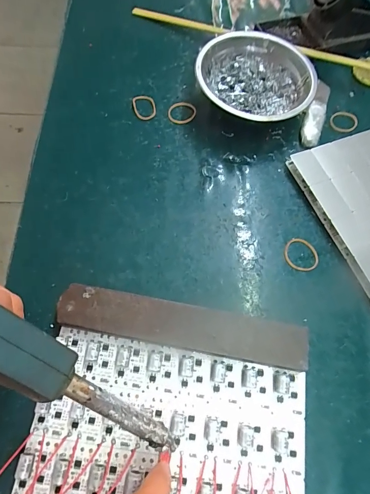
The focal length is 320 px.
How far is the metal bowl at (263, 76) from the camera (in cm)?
34.3
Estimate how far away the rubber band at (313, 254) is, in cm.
29.5
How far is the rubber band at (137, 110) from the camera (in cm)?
34.9
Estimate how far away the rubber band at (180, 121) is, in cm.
35.0
